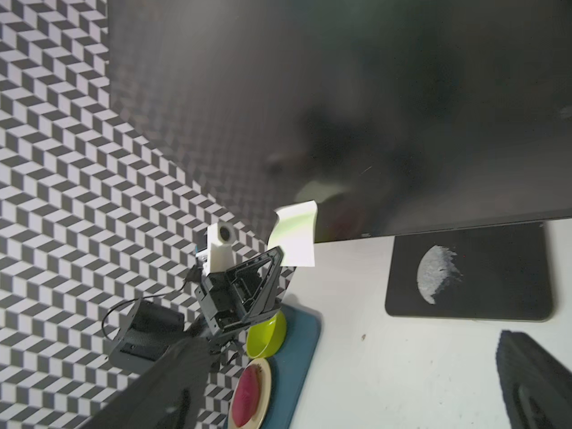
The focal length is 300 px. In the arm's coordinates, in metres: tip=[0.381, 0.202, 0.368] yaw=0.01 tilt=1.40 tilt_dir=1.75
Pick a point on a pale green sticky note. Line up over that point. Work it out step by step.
Pale green sticky note: pixel (296, 216)
Where the gripper would land: below the picture
Gap right in the picture ~ -0.161 m
Gap up in the picture ~ 0.223 m
Picture right, in the arm's axes = (cos(yaw), sin(yaw)) = (cos(0.01), sin(0.01)) = (1.000, 0.010)
Picture up, in the arm's axes = (-sin(yaw), cos(yaw)) = (-0.010, 1.000)
Move = gap right * picture right + gap up * picture up = -0.161 * (1.000, 0.010) + 0.223 * (-0.010, 1.000) = (-0.163, 0.221) m
Target = tip + move = (0.381, 0.202) + (-0.163, 0.221) = (0.218, 0.423) m
Length of the move = sqrt((-0.163)**2 + 0.221**2) = 0.275 m
Already lined up (within 0.02 m)? 0.275 >= 0.02, so no
